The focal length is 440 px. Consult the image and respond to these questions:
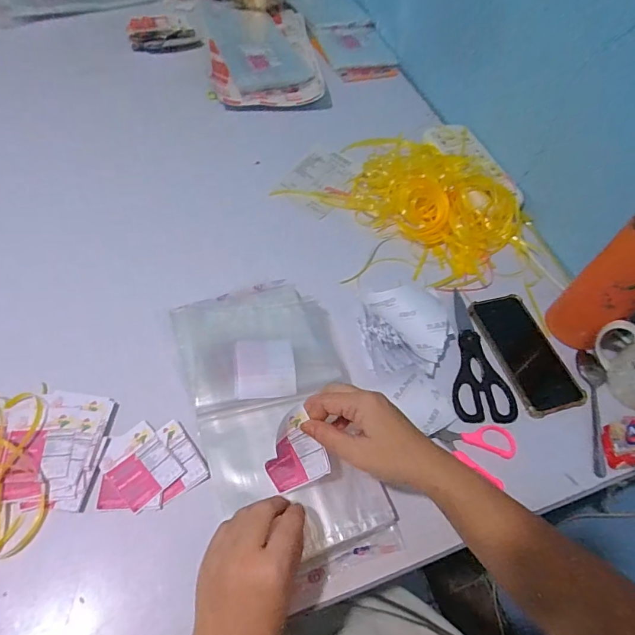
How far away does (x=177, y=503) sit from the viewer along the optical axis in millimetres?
421

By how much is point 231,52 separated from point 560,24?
56.3cm

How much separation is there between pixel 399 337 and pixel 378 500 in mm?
183

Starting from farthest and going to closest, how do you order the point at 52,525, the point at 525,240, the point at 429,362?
the point at 525,240 → the point at 429,362 → the point at 52,525

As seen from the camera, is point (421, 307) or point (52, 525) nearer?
point (52, 525)

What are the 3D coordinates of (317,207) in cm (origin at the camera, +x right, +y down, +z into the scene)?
(0.0, -17.2, 68.9)

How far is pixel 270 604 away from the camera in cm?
31.0

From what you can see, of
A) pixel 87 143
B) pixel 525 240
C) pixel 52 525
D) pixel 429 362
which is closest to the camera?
pixel 52 525

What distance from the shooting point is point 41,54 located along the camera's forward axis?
2.692ft

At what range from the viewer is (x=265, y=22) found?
96.6 cm

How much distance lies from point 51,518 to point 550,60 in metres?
0.854

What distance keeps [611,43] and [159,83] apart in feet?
2.425

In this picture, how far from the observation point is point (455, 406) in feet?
1.671

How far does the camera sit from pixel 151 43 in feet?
2.864

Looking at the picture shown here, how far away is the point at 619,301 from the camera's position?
0.508 metres

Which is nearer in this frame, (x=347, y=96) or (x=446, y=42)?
(x=446, y=42)

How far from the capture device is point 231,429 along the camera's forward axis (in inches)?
17.82

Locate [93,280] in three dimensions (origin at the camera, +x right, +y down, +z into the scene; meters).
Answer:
(-0.309, -0.050, 0.604)

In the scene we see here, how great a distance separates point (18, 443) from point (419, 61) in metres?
0.953

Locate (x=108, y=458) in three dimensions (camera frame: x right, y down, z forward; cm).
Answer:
(-21.0, 14.2, 43.6)

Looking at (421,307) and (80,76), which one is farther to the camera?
(80,76)

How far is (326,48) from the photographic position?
3.134 ft

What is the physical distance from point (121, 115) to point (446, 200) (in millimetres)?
602
